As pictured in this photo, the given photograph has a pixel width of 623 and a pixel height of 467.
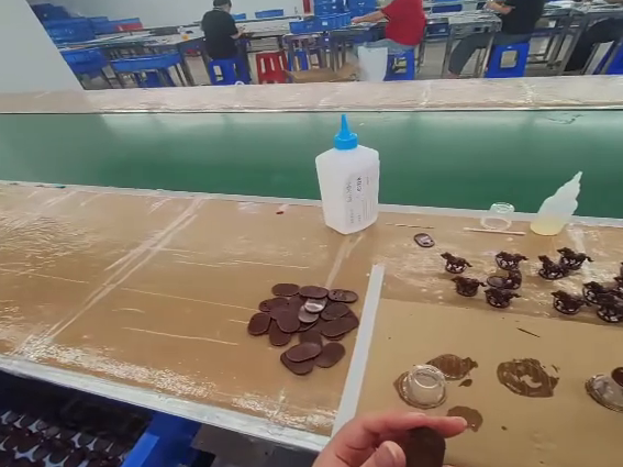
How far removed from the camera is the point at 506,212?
476 millimetres

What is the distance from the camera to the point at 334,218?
1.591 feet

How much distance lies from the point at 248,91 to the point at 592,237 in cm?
131.4

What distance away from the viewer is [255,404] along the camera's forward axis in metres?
0.30

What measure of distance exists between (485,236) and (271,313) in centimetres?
32.1

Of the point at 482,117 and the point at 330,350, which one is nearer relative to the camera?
the point at 330,350

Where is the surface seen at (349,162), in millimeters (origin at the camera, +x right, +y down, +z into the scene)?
(47, -113, 423)

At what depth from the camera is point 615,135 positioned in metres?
0.73

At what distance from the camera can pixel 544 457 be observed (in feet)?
0.80

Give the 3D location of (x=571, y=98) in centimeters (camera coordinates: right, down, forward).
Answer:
(69.3, -47.4, 93.6)

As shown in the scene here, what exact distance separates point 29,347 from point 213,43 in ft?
14.76

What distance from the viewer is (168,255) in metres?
0.50

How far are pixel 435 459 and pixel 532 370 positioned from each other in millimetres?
170

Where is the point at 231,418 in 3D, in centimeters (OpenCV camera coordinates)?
(-7.0, 21.5, 29.7)

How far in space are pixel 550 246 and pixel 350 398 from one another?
361 mm

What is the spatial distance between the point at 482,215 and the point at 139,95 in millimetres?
1591

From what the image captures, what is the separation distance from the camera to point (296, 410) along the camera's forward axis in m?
0.30

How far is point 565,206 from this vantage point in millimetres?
432

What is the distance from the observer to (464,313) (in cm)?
36.6

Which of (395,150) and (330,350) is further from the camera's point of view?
(395,150)
